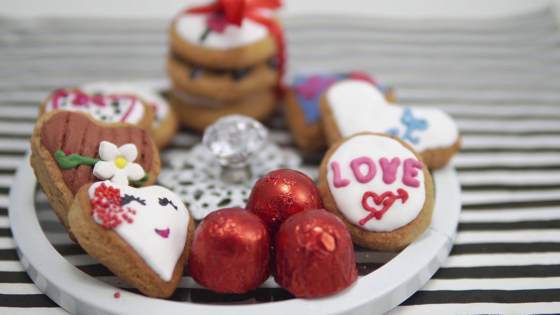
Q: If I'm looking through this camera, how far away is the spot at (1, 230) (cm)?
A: 29.2 cm
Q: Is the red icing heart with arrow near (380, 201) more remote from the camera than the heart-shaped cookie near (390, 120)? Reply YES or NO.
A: NO
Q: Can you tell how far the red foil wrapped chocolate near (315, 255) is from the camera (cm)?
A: 24.0 cm
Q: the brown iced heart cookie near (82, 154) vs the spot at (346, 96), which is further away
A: the spot at (346, 96)
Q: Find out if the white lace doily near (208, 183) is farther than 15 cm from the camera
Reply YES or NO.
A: YES
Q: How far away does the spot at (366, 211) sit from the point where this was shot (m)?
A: 0.265 m
